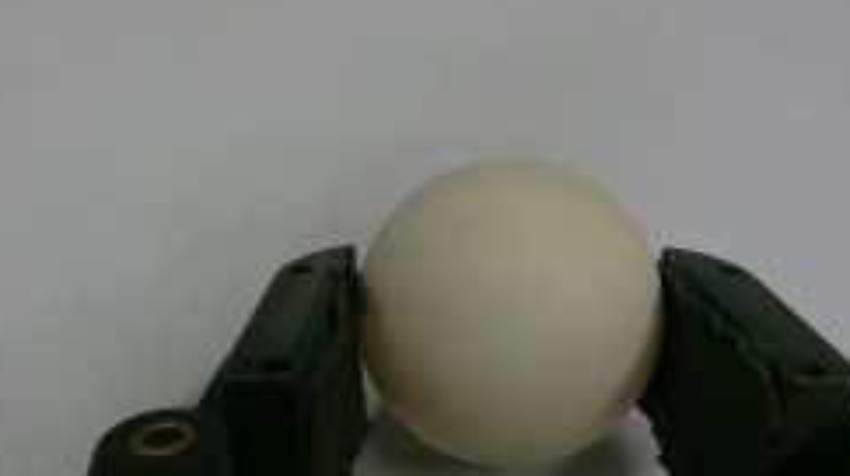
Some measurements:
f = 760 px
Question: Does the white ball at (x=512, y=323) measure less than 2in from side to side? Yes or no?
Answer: yes

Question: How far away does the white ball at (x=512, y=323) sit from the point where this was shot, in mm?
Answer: 75

